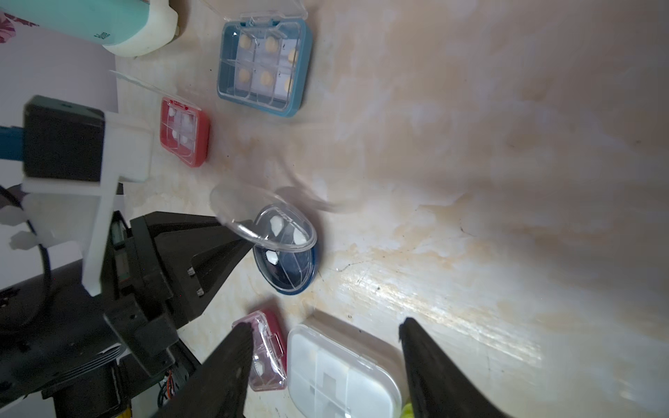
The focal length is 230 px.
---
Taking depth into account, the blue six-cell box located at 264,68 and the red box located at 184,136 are 16.9cm apart.
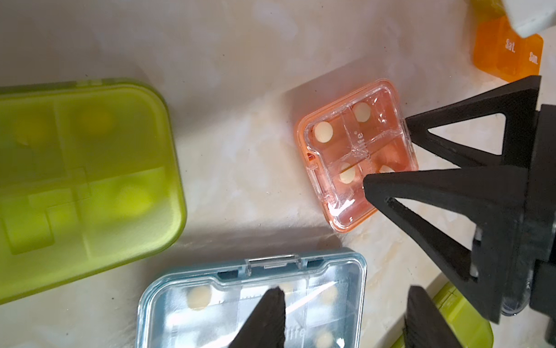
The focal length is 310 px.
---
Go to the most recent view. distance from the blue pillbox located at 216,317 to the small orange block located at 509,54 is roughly 25.7cm
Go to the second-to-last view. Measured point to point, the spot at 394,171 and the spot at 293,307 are 15.6cm apart.
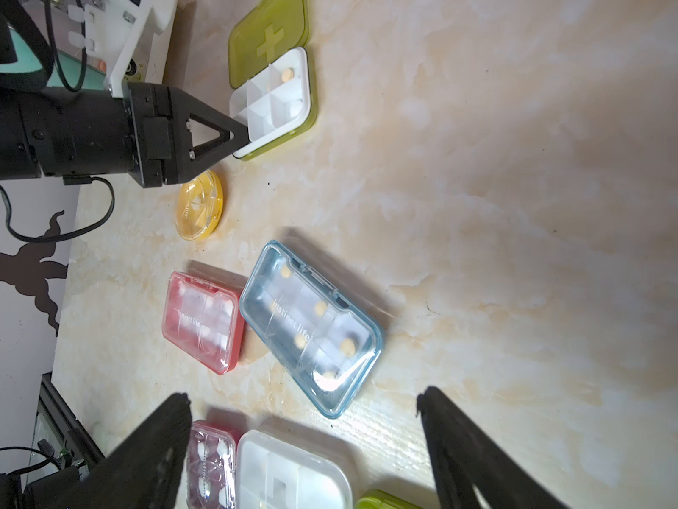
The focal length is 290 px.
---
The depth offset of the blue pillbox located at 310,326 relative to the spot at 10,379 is -30.5cm.
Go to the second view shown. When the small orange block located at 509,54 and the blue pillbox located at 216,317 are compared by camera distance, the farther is the small orange block.
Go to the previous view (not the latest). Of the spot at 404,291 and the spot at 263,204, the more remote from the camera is the spot at 404,291.
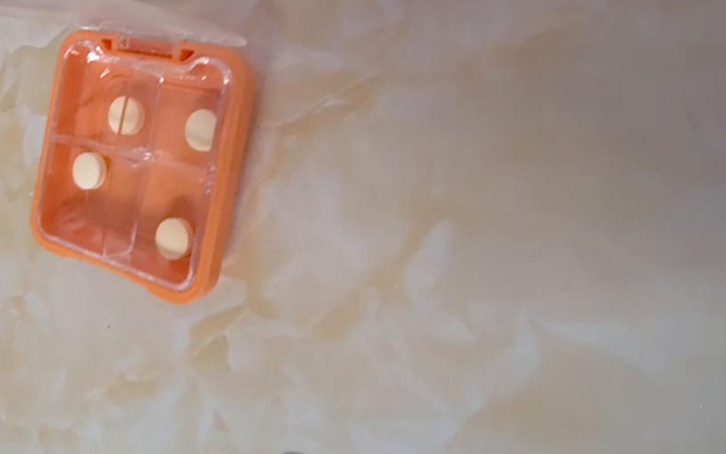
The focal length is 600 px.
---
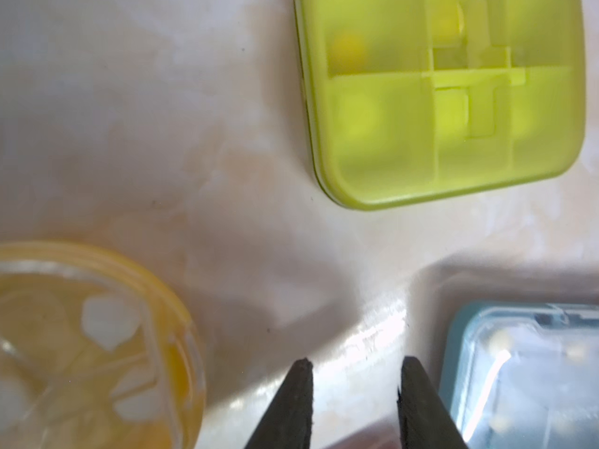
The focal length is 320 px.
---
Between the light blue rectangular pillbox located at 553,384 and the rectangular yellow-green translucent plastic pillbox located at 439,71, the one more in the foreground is the rectangular yellow-green translucent plastic pillbox.
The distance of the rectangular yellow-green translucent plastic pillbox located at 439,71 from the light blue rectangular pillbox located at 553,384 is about 12.0cm.
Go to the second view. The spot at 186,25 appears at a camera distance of 15.2cm.
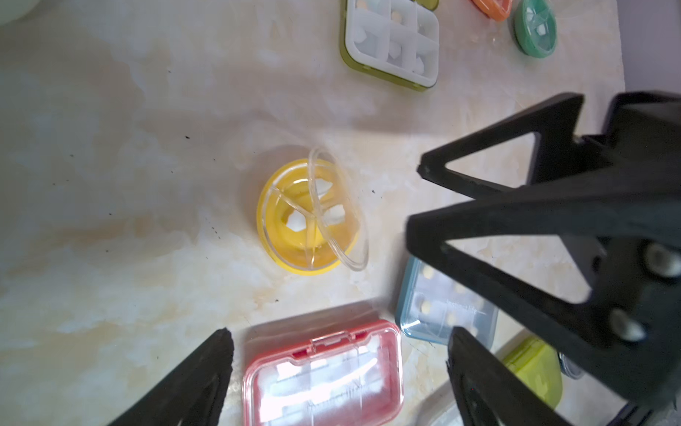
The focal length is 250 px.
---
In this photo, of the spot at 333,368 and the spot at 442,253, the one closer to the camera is the spot at 442,253.
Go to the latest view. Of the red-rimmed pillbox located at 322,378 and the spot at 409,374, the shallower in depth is the red-rimmed pillbox located at 322,378.
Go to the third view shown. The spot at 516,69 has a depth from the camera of 17.6cm.
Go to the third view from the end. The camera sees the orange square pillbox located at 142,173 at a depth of 17.1cm.
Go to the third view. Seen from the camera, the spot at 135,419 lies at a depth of 34.3cm.
